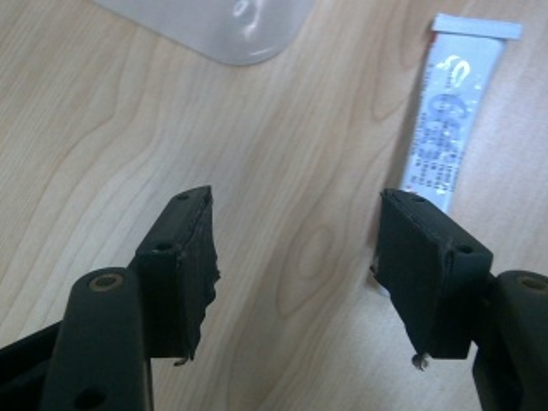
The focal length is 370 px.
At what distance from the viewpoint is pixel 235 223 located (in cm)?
17.2

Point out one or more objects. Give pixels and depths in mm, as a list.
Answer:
- flat tube [447, 129]: 154 mm

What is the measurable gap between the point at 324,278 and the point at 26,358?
0.400ft

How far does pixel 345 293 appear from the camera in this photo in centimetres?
16.4

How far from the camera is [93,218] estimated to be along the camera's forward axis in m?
0.179

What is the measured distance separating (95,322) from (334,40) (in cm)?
16.5

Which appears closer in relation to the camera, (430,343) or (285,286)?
(430,343)

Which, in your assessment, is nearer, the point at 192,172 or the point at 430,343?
the point at 430,343

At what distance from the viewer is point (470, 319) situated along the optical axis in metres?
0.077

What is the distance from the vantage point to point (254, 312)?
0.167 m

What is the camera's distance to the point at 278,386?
16.2 cm

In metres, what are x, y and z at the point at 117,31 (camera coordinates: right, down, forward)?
(-0.082, -0.091, 0.190)

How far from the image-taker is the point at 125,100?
185 millimetres

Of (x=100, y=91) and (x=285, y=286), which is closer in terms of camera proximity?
(x=285, y=286)

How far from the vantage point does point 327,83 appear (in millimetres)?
176

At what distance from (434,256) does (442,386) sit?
0.107m

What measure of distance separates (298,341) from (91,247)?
0.108 meters

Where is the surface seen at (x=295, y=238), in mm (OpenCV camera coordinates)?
(10, 15, 169)
